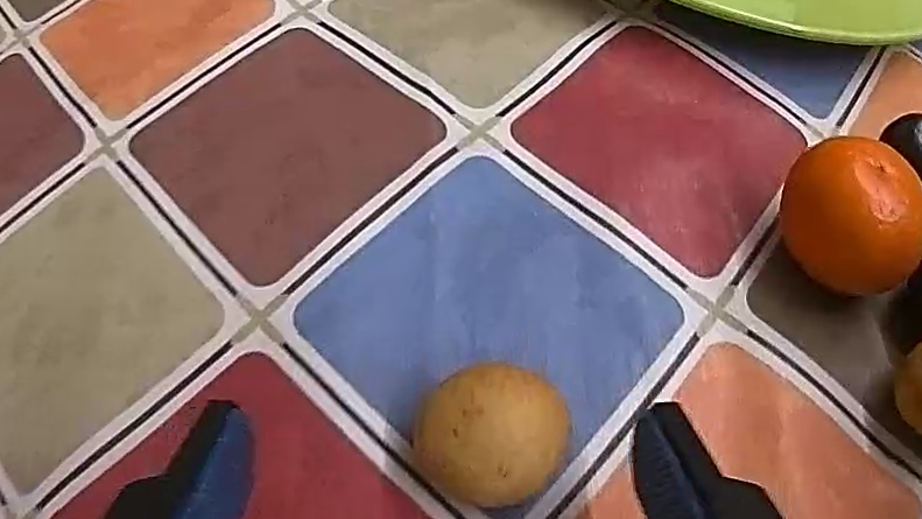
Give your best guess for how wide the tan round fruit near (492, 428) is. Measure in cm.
2.7 cm
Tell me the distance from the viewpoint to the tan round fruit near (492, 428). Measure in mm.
123 mm
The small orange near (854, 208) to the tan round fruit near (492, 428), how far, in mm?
95 mm
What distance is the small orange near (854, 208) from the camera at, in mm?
142 mm
